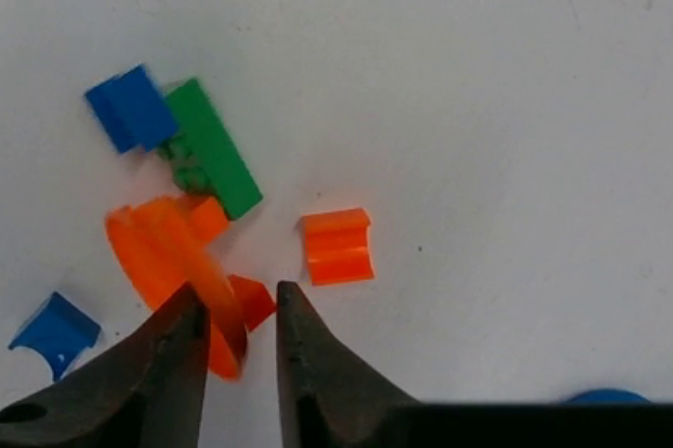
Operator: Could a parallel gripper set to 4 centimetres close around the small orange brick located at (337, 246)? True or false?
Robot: True.
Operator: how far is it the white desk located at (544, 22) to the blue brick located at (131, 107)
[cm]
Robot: About 9.7 centimetres.
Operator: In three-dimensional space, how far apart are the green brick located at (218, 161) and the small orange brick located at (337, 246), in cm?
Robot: About 3.7 centimetres.
